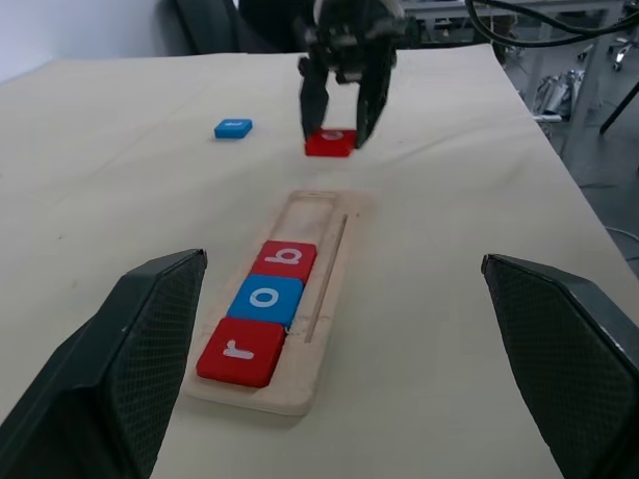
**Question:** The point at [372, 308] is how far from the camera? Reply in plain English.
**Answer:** The depth of the point at [372, 308] is 222 mm.

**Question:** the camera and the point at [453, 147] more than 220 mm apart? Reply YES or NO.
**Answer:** YES

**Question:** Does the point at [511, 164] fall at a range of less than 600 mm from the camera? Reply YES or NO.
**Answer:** YES

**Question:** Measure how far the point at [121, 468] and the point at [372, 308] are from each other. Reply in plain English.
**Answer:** The segment joining the point at [121, 468] and the point at [372, 308] has a length of 170 mm.

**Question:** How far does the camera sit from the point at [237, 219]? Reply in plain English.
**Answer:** Seen from the camera, the point at [237, 219] lies at a depth of 291 mm.

